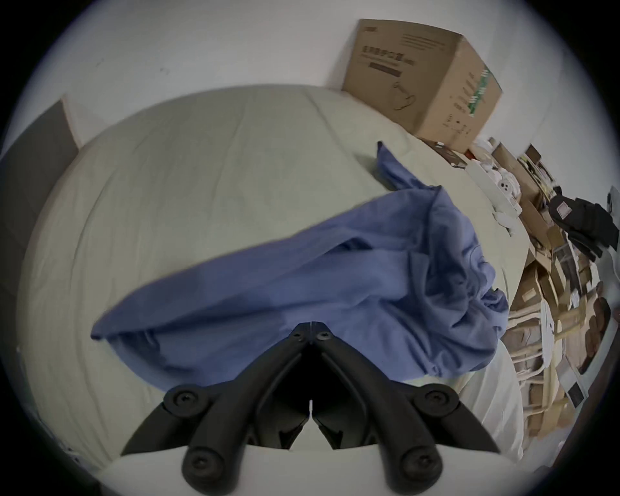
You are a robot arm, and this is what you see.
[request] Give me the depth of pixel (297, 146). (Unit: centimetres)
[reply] 31 centimetres
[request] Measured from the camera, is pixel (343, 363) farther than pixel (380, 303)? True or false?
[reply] false
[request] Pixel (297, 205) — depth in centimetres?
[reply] 23 centimetres
